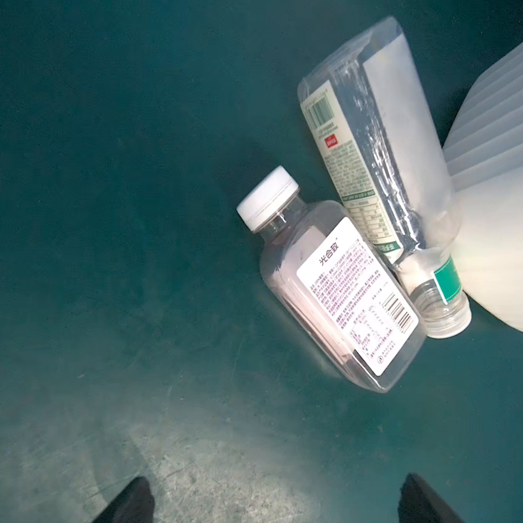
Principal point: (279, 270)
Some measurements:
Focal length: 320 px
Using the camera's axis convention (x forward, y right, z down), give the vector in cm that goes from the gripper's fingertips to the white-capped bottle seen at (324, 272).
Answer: (11.1, 3.3, -6.8)
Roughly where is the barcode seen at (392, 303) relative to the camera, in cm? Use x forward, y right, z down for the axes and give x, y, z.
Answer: (22.5, 8.2, 0.1)
